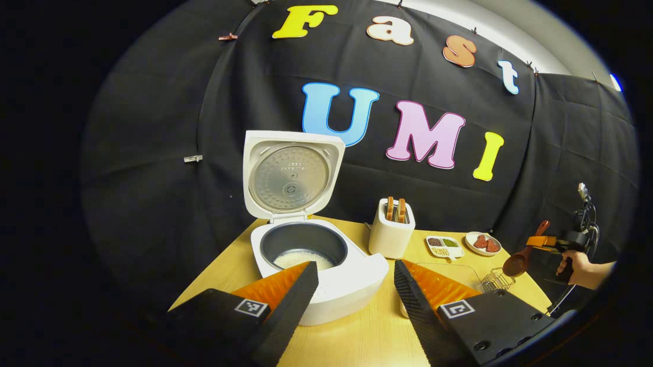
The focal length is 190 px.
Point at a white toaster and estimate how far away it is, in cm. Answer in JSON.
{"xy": [391, 236], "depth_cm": 54.3}
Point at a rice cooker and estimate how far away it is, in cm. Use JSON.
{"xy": [322, 263], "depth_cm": 44.2}
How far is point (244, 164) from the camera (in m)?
0.323
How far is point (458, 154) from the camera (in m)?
0.795
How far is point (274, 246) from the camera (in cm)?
39.5
